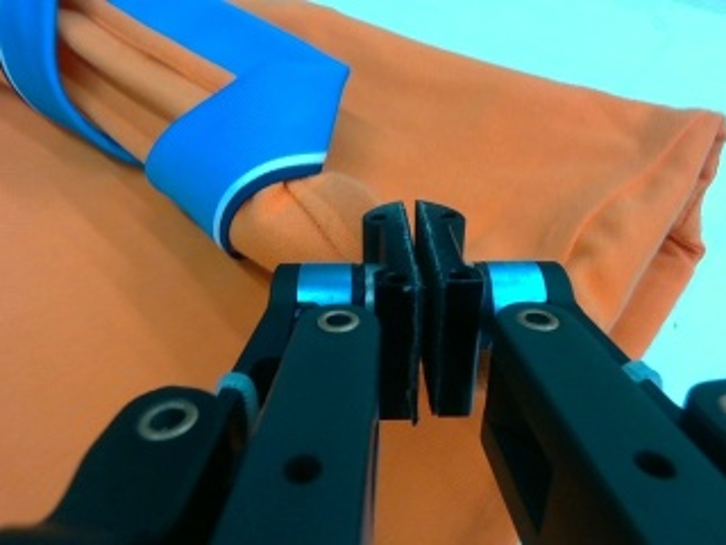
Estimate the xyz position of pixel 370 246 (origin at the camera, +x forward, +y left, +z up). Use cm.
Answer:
(11.0, -0.2, 0.6)

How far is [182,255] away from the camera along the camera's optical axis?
0.670 feet

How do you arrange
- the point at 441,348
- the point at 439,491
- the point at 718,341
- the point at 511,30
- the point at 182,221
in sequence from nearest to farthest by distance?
the point at 441,348
the point at 439,491
the point at 718,341
the point at 182,221
the point at 511,30

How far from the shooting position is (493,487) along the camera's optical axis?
0.145 metres

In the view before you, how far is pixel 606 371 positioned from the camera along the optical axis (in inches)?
2.51

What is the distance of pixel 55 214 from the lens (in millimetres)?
225

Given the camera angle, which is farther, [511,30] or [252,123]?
[511,30]

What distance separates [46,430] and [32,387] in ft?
0.063

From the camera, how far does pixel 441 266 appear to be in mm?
90

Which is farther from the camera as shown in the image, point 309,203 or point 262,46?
point 262,46

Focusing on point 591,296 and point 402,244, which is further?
point 591,296

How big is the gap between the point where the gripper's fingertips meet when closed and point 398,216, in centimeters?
1.9

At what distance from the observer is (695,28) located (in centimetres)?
31.3

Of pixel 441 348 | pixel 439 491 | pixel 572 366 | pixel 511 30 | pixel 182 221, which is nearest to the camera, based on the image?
pixel 572 366

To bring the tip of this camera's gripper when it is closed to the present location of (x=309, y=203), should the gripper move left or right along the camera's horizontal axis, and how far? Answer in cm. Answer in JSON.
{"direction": "left", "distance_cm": 2.6}

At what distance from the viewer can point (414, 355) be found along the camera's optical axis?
0.298ft

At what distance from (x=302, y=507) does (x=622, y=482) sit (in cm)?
3.1

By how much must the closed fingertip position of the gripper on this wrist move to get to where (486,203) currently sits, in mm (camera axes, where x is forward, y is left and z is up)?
(78, -38, 33)

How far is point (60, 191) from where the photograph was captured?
9.23 inches

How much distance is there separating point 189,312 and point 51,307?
57mm

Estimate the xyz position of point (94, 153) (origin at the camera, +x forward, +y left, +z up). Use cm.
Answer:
(25.0, 13.6, 6.0)

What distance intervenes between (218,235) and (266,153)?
1.26 inches

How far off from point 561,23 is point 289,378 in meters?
0.345

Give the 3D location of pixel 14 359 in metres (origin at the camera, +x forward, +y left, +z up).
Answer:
(0.179, 0.126, -0.032)

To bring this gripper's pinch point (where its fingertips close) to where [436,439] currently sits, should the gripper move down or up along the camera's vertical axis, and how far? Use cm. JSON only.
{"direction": "down", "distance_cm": 4.6}

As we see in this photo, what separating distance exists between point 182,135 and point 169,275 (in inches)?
2.36

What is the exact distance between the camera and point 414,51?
24.3 centimetres
